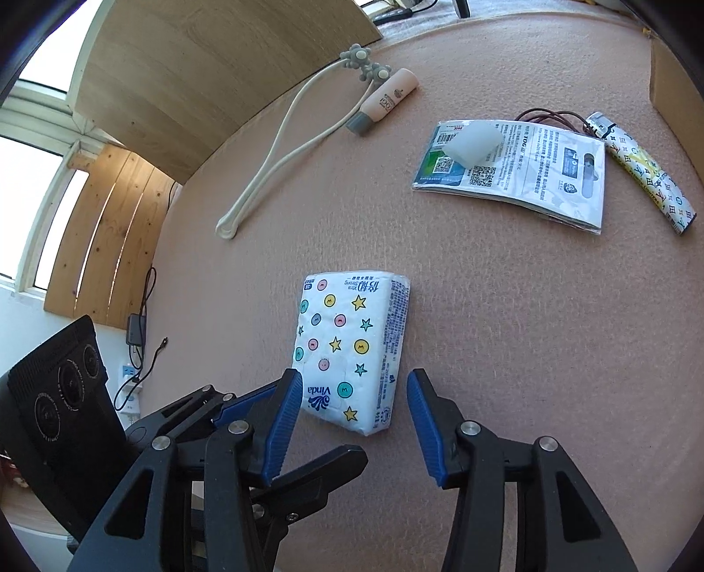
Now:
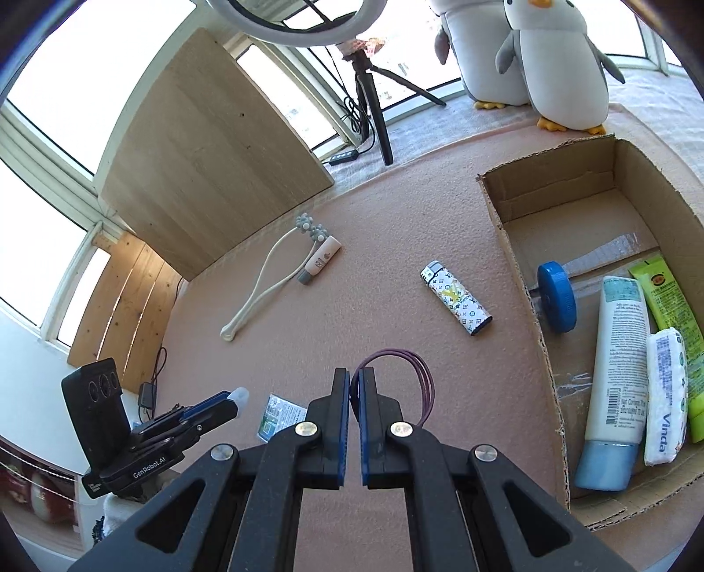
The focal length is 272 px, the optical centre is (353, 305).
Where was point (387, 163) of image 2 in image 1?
[464, 16]
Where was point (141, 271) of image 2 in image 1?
[126, 183]
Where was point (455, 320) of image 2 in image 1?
[654, 204]
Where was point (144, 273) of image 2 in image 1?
[129, 184]
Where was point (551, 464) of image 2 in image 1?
out of view
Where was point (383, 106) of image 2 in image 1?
out of view
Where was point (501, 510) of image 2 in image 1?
on the gripper
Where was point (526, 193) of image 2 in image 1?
out of view
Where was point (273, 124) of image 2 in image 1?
out of view
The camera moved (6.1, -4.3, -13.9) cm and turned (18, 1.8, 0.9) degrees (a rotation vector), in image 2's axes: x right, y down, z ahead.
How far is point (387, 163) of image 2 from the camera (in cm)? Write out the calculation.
Match in image 1: (464, 16)
Lens distortion: too large to triangulate
Estimated depth ≈ 38.5 cm
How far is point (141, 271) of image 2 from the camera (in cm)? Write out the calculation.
Match in image 1: (126, 183)
Lens distortion: too large to triangulate
Estimated depth ≈ 65.4 cm
